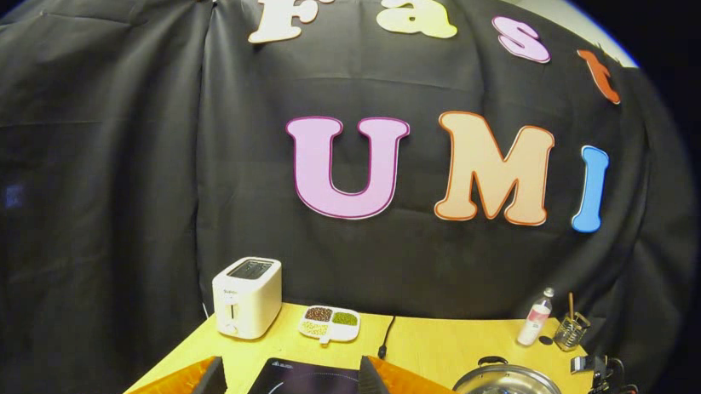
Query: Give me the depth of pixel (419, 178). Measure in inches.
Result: approximately 26.6 inches
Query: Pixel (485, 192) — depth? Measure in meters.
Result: approximately 0.648 meters
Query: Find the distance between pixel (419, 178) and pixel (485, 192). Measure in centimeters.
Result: approximately 18.0 centimeters
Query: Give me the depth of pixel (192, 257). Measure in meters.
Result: approximately 0.702 meters
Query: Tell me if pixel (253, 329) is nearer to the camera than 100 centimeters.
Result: yes
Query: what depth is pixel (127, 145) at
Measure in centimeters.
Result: approximately 51.2 centimeters
